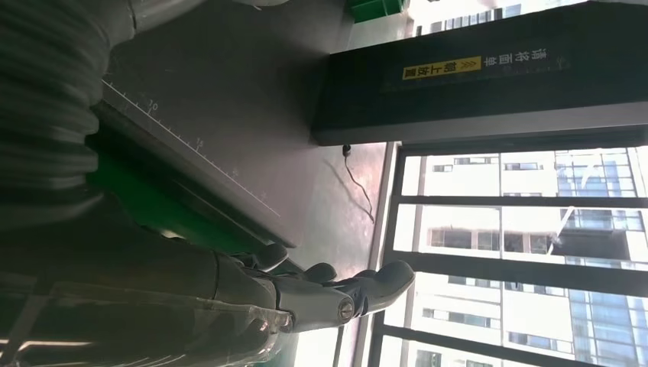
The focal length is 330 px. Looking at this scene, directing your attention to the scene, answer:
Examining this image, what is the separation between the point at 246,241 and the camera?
1.374ft
